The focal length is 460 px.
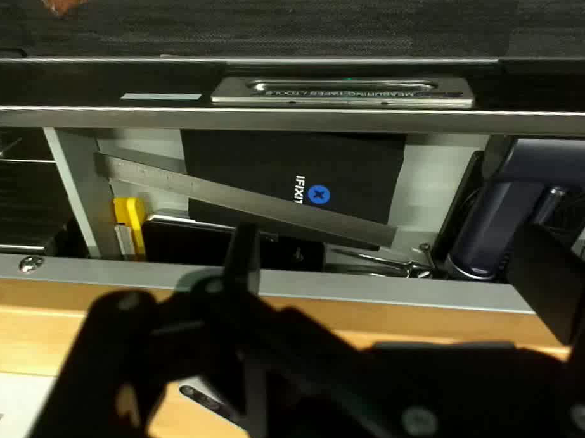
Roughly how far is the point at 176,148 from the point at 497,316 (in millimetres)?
339

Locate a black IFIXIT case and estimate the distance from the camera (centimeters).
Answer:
(302,157), 42.3 centimeters

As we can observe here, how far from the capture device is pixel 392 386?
7.3 cm

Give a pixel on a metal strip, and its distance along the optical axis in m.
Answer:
(250, 202), 0.467 m

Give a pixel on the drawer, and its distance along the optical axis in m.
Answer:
[149,118], 0.382 m

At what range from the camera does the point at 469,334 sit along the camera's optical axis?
1.236 feet

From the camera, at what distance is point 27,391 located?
0.487 meters

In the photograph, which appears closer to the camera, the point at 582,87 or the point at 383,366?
the point at 383,366

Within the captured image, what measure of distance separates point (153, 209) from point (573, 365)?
491 millimetres

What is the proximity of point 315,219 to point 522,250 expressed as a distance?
0.314m

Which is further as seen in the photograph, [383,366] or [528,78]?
[528,78]

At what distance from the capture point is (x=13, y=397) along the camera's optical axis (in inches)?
19.03

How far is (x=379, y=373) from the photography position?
75mm

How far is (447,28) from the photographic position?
3.443ft

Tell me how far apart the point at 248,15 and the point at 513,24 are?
598 millimetres

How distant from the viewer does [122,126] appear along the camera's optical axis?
39.1cm

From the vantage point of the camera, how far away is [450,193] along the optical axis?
0.461 meters

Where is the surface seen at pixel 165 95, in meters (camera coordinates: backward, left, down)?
(-0.396, 0.108, -0.105)

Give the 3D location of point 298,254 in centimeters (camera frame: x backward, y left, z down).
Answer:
(-50.2, -0.7, 3.9)

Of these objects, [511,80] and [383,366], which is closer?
[383,366]
